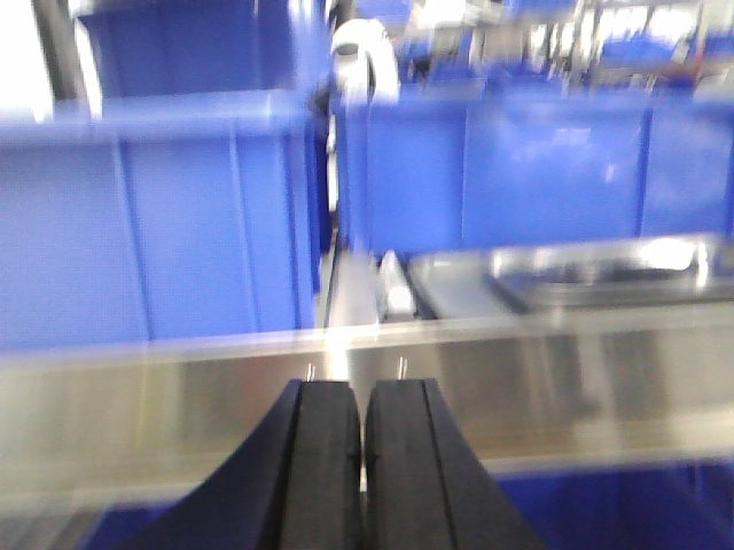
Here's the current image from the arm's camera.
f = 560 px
Need depth of the rail seen at <551, 378> from the camera. Use a full sentence. -> Along the camera's viewing axis, the rail seen at <551, 378> is 35.8 centimetres out.
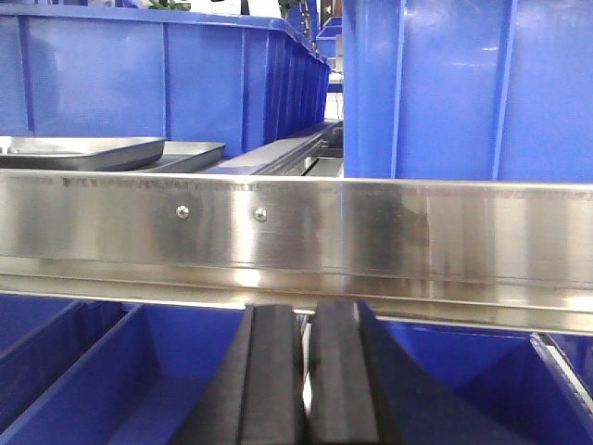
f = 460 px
Need depth of the spot at pixel <417, 69> from the camera. Use a full sentence. -> Along the camera's viewing axis, the spot at pixel <417, 69> is 30.0 centimetres out.
